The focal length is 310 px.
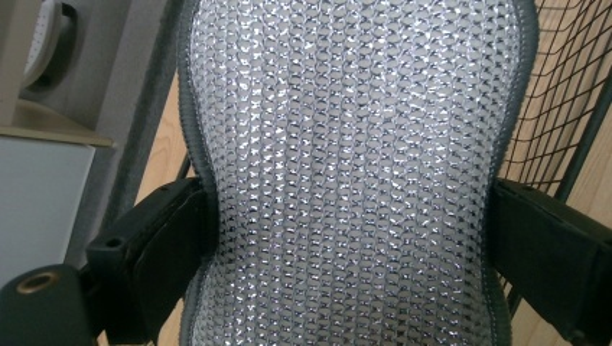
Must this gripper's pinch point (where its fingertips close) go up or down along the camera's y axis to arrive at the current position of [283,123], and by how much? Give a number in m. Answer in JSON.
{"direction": "up", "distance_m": 0.020}

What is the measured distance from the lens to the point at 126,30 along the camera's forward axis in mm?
1233

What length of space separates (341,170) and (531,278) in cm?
5.0

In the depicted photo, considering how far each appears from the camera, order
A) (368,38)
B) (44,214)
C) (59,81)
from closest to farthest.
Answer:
(368,38)
(44,214)
(59,81)

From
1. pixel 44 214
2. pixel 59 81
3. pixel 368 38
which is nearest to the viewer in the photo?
pixel 368 38

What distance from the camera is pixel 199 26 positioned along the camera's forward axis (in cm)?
7.7

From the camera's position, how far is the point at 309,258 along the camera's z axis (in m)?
0.082

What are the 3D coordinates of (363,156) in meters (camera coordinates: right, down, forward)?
(0.014, -0.004, 0.078)

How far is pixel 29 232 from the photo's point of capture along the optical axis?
1.056 metres

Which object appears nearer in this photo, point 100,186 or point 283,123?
point 283,123

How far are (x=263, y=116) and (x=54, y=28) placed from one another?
1.676 meters

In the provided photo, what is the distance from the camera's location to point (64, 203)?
3.662ft

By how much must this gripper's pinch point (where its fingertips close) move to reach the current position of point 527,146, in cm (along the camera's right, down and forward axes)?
(12.3, -2.4, 7.3)

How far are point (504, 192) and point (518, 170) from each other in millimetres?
135

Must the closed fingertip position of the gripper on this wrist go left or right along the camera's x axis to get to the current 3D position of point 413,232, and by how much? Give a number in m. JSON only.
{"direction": "right", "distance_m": 0.018}

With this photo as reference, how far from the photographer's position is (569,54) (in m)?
0.180

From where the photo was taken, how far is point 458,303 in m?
0.083

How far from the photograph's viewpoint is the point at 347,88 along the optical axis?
3.02 inches

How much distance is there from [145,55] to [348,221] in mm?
1349

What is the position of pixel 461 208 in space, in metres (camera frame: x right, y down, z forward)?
(0.040, 0.009, 0.080)

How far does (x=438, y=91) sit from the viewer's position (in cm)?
7.6

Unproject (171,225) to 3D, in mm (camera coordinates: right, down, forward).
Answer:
(-30, 12, 70)

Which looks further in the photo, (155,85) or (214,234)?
(155,85)

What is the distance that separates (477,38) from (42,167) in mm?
1313

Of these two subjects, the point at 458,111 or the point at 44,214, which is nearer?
the point at 458,111

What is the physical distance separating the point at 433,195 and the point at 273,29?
0.057 m

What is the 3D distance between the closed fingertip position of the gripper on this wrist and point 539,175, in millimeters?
146
